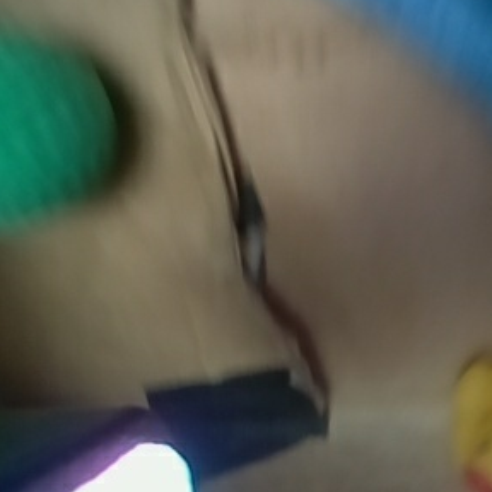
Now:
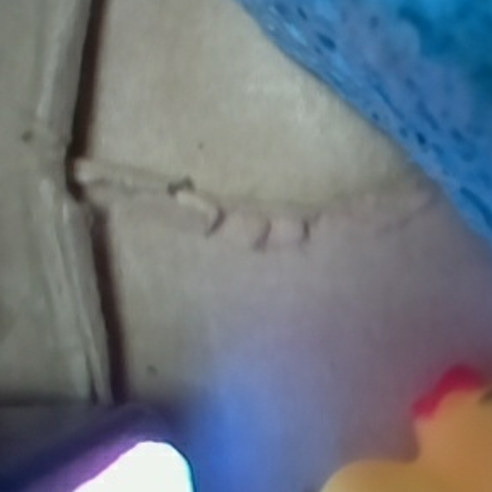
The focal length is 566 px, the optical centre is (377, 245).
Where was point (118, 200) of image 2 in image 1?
[221, 47]
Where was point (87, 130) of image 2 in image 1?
[198, 9]
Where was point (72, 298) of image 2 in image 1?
[204, 104]
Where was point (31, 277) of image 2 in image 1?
[178, 96]
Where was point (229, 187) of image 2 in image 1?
[281, 32]
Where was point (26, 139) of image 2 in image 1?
[163, 18]
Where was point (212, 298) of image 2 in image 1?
[280, 94]
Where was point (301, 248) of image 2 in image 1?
[324, 62]
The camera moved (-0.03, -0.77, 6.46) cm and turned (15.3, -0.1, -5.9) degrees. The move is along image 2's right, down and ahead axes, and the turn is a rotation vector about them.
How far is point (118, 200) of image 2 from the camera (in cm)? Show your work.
Match in image 1: (221, 47)
Lens distortion: small
With the camera's turn undone = (221, 47) rotated by (-15.3, 0.1, 5.9) degrees = (243, 192)
Parallax in x = 243 − 118 = 125 px
Pixels from centre = 243 − 377 = -134 px
Depth = (focal length × move right − pixels from centre × move ahead) / parallax = (566 × (-0.03) − (-134) × 6.46) / 125 = (-16.98 − (-865.64)) / 125 = 848.66 / 125 = 6.8 cm
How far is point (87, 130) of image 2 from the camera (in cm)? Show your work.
Match in image 1: (198, 9)
Lens distortion: too large to triangulate
Estimated depth ≈ 6.7 cm
